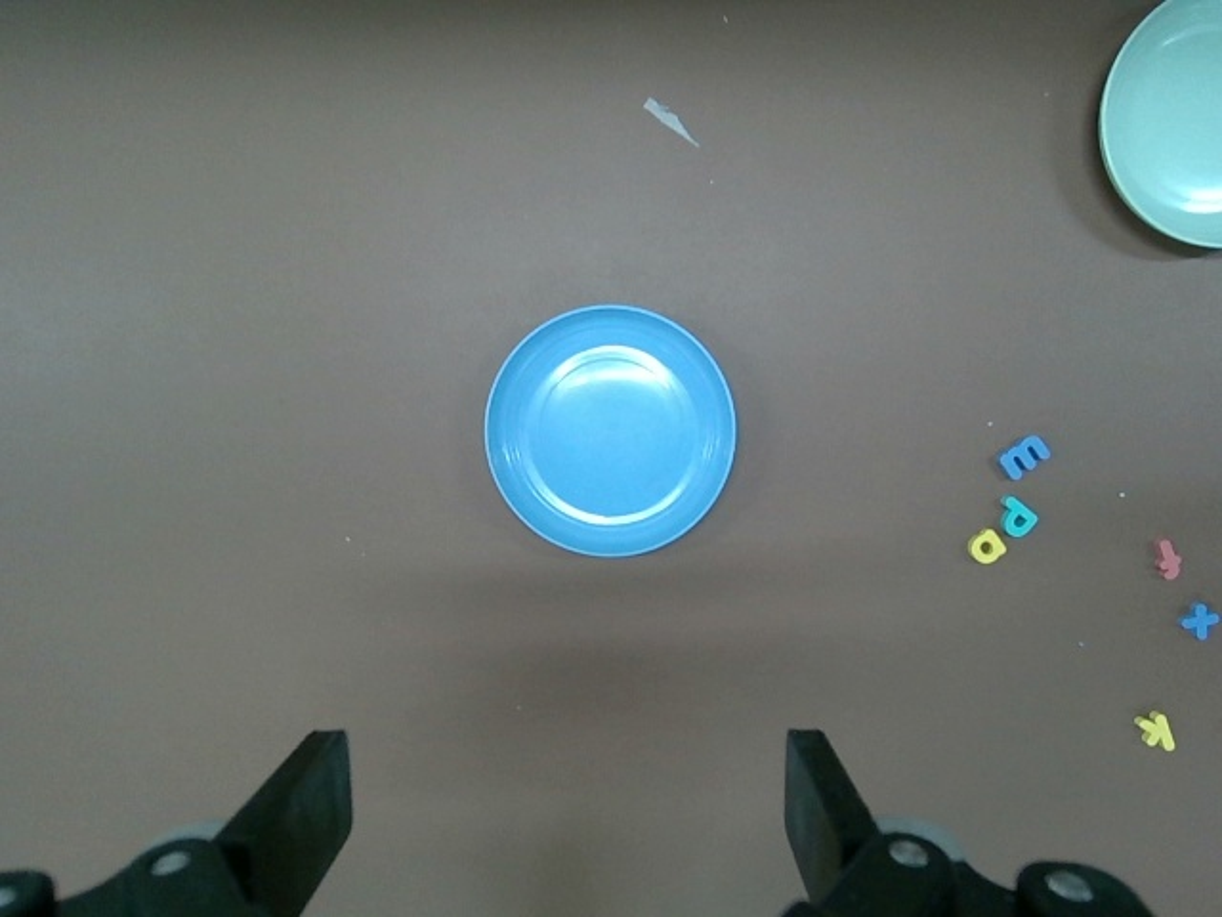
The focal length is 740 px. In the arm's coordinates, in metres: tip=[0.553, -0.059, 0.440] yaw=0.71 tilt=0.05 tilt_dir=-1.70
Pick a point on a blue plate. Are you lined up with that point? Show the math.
Blue plate: pixel (608, 425)
Going straight down, the gripper lands at: (624, 478)
Offset right in the image ≈ -0.013 m
Offset up in the image ≈ 0.044 m
Image right, in the arm's axes = (cos(yaw), sin(yaw)) = (cos(0.71), sin(0.71)) = (0.758, 0.652)
Image up, in the arm's axes = (-sin(yaw), cos(yaw)) = (-0.652, 0.758)
Move = offset right × image right + offset up × image up = -0.013 × (0.758, 0.652) + 0.044 × (-0.652, 0.758) = (-0.039, 0.025) m
Target = tip + move = (0.553, -0.059) + (-0.039, 0.025) = (0.514, -0.034) m
Length of the move = √((-0.039)² + 0.025²) = 0.046 m
Lined up (within 0.02 m)? 0.046 ≥ 0.02, so no
